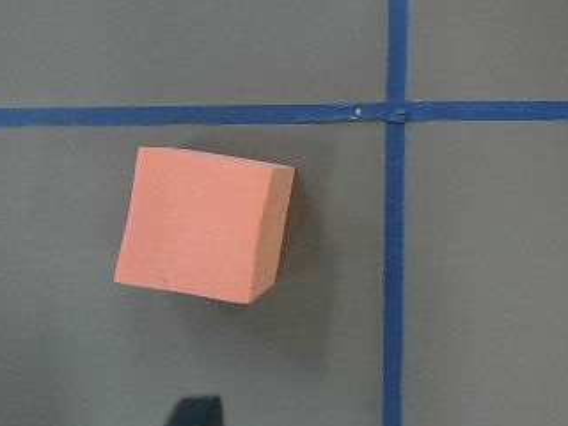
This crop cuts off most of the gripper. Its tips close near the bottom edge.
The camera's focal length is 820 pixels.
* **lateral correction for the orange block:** left
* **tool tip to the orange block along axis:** 0.195 m
